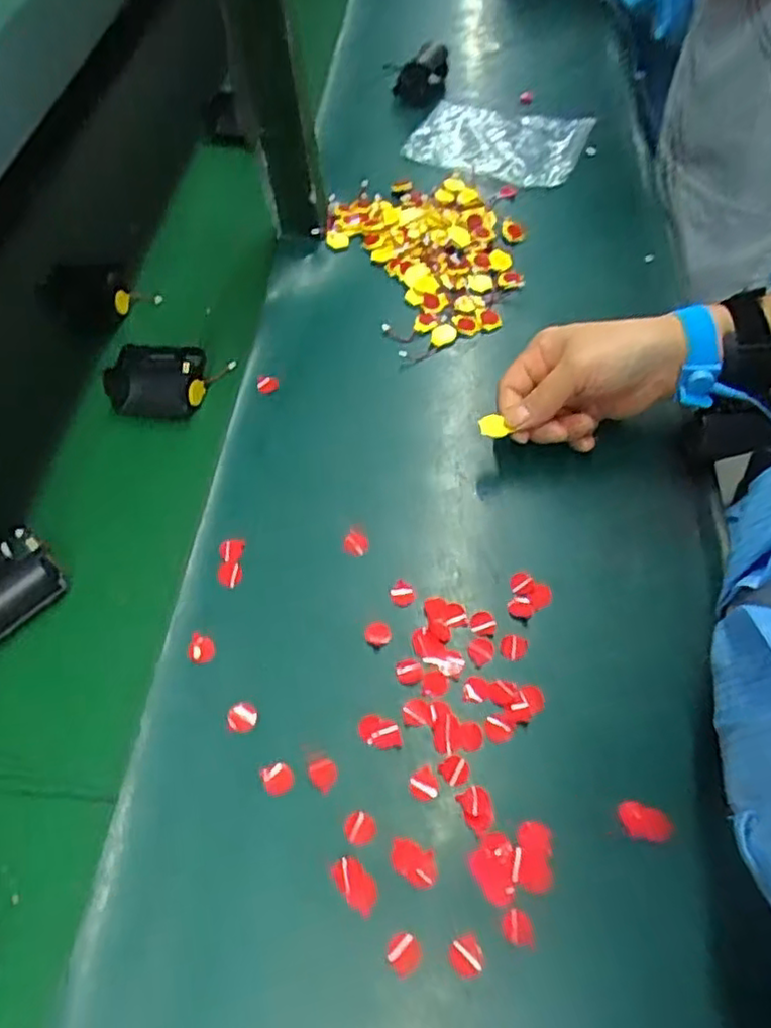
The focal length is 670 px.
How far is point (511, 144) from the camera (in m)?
0.70
